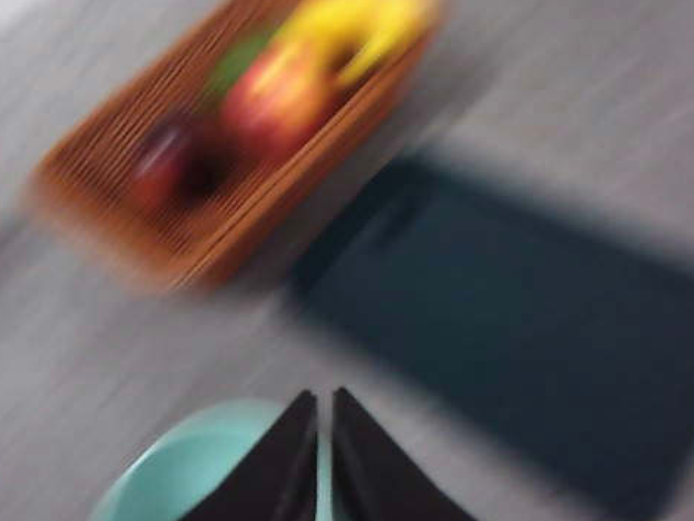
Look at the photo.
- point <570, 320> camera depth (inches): 16
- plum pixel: <170, 164>
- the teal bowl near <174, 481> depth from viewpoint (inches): 14
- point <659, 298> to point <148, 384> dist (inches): 13
